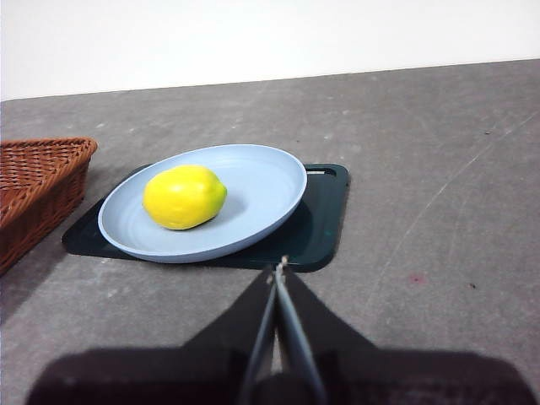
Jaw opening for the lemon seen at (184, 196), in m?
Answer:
0.071 m
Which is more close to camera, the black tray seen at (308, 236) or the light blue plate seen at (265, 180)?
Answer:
the black tray
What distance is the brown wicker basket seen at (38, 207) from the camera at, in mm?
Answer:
364 mm
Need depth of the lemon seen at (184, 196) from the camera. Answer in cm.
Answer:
33.1 cm
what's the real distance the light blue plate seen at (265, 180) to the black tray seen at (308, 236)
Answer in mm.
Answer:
100 mm
